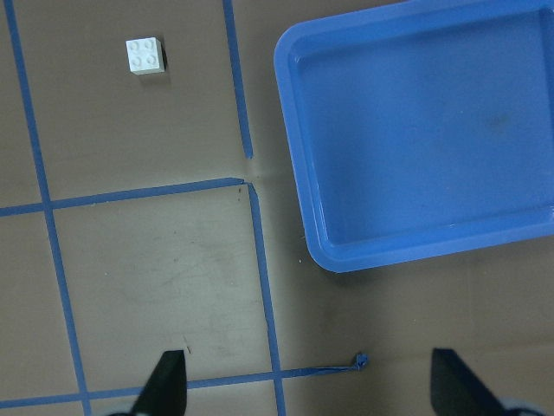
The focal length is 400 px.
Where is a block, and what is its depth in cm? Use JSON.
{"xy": [144, 55], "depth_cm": 42.7}
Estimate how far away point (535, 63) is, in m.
0.439
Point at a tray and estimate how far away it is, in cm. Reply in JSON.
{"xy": [416, 100], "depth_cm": 44.5}
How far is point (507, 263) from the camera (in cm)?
46.7
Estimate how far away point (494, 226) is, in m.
0.451
